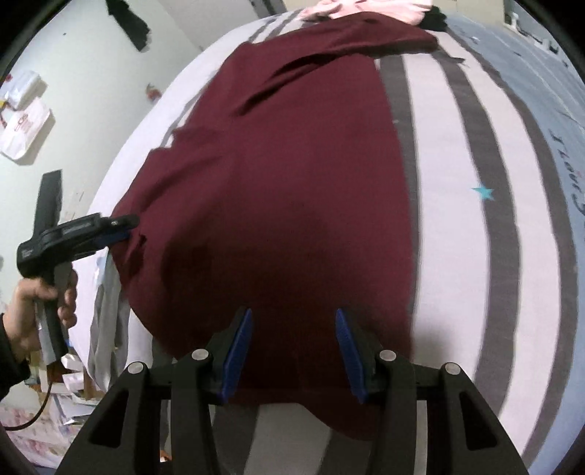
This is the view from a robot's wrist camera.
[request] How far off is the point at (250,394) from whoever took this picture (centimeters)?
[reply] 13.7
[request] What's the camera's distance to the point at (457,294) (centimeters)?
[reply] 11.5
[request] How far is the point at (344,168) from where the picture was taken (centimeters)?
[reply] 16.4
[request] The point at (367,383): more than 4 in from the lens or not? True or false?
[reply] False
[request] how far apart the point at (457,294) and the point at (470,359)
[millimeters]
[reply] 45
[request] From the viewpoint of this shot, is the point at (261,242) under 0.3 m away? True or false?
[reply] True
